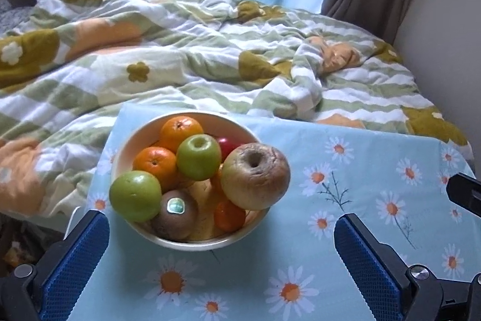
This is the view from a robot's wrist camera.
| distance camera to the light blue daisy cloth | 244mm. |
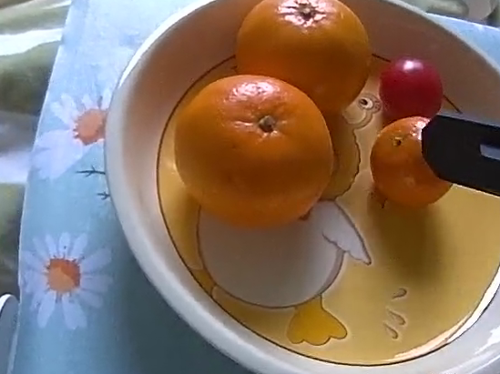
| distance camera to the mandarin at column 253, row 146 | 186mm. |
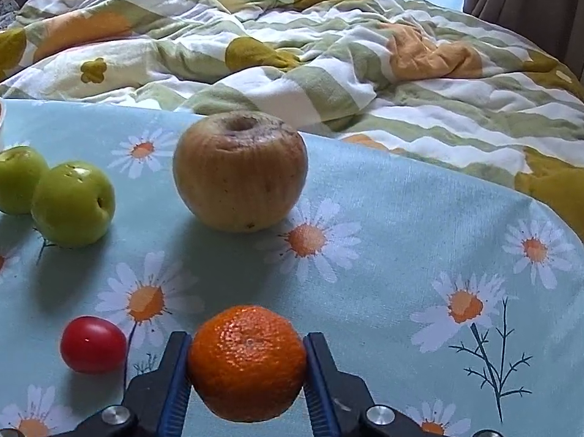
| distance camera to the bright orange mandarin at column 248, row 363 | 102mm. |
